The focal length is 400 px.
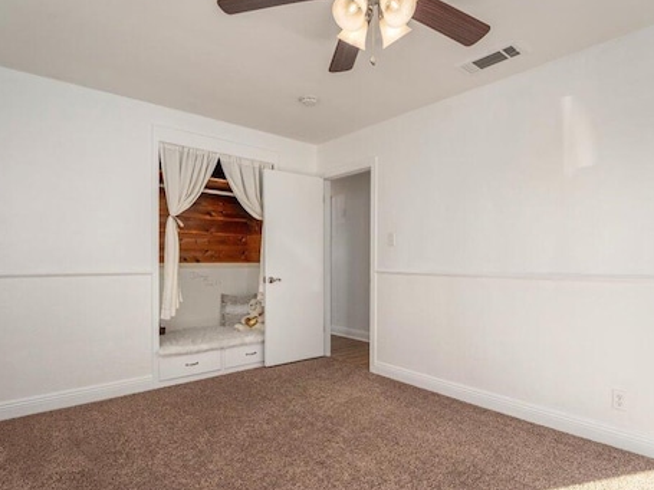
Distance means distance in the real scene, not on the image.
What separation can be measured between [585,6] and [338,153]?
8.25 feet

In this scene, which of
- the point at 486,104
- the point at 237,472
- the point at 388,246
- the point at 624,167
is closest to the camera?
the point at 237,472

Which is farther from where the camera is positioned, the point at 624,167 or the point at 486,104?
the point at 486,104

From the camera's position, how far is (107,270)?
3.10 m

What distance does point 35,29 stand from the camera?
234cm

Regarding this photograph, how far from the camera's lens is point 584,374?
239cm

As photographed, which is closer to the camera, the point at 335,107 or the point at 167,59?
the point at 167,59

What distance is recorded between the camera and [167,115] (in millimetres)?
3477

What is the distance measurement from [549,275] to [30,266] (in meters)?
3.55

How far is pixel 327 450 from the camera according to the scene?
2.17m

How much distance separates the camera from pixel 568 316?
2.48 metres

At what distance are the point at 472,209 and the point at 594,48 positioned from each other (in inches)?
47.2

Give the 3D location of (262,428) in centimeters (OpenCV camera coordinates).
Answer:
(-41, 117, 247)

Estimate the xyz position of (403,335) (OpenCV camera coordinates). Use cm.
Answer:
(68, 81, 351)

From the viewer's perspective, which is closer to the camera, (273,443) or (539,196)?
(273,443)

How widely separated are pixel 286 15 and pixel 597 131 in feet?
6.34

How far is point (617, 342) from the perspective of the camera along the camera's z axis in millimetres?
2270

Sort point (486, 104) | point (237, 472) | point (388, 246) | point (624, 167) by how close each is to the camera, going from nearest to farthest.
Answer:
point (237, 472) → point (624, 167) → point (486, 104) → point (388, 246)

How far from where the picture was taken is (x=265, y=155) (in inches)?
163

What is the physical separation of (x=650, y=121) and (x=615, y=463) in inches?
73.4

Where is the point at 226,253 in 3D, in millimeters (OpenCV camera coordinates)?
(-1205, 113, 4756)

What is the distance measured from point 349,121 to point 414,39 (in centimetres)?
143

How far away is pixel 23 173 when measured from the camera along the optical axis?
9.21 feet
